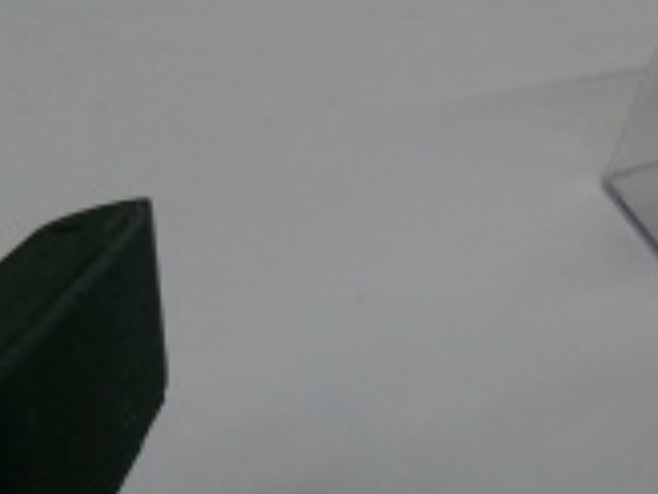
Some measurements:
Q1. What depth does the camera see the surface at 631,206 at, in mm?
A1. That's 263 millimetres.

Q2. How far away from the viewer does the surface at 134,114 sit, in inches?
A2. That's 10.9 inches.

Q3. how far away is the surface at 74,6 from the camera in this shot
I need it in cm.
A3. It's about 31.3 centimetres away.

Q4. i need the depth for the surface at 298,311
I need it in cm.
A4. Somewhere near 23.0 centimetres.

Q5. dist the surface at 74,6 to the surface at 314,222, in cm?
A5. It's about 12.9 centimetres.

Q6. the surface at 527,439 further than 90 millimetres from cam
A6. Yes.

